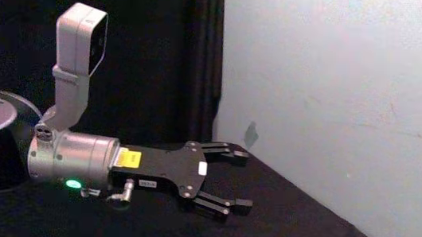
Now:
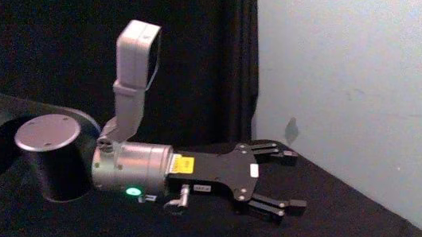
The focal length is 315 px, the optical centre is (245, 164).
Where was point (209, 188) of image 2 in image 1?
[154, 183]
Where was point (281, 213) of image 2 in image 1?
[226, 212]
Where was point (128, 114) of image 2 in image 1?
[69, 101]
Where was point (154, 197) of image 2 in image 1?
[98, 192]
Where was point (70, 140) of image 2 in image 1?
[4, 125]
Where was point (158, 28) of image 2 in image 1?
[104, 13]
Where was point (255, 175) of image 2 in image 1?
[203, 173]
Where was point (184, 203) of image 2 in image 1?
[127, 198]
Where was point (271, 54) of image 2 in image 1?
[235, 58]
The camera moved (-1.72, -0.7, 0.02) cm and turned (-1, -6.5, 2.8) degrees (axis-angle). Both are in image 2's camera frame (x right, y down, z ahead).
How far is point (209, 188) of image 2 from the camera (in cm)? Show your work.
In image 1: (154, 183)
Lens distortion: small
With the camera's turn undone = (154, 183) rotated by (1, 6.5, -2.8) degrees = (193, 181)
Disparity in x = 193 - 209 = -16 px
Pixels from centre = 193 - 245 = -52 px
Depth = (focal length · move right - pixels from centre · move ahead) / disparity = (315 · (-1.72) - (-52) · 0.02) / (-16) = (-541.8 - (-1.04)) / (-16) = -540.76 / (-16) = 33.8 cm
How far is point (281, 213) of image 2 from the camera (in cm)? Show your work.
In image 1: (226, 212)
Lens distortion: small
With the camera's turn undone = (226, 212) rotated by (1, 6.5, -2.8) degrees = (264, 206)
Disparity in x = 264 - 281 = -17 px
Pixels from centre = 264 - 245 = 19 px
Depth = (focal length · move right - pixels from centre · move ahead) / disparity = (315 · (-1.72) - 19 · 0.02) / (-17) = (-541.8 - 0.38) / (-17) = -542.18 / (-17) = 31.9 cm
